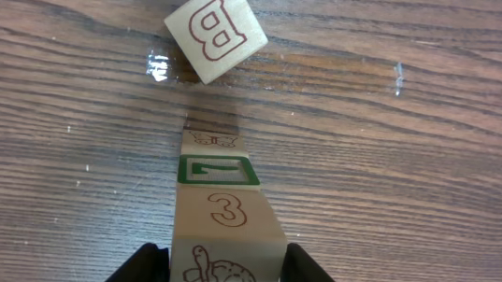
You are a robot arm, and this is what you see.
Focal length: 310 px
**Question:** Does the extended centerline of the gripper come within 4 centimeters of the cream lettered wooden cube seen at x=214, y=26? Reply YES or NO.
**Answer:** NO

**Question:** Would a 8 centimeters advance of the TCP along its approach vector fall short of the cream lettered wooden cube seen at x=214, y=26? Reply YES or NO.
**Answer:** NO

